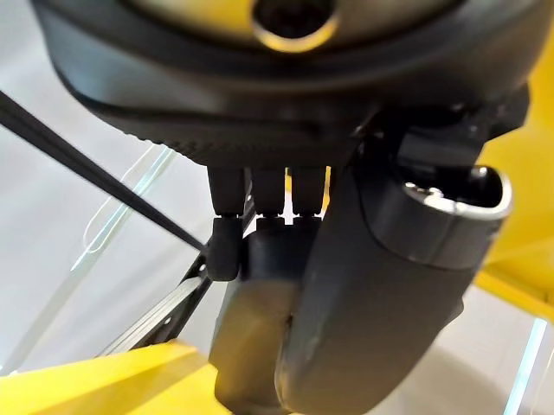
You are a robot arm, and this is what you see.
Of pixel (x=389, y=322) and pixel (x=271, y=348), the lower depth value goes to pixel (x=389, y=322).
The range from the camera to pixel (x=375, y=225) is 6.0 cm.
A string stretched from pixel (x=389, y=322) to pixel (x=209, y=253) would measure 8.1 cm.
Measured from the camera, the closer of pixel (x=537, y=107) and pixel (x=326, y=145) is pixel (x=326, y=145).
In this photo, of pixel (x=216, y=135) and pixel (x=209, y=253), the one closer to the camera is pixel (x=216, y=135).
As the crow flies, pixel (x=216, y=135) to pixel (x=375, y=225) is 4.3 cm.
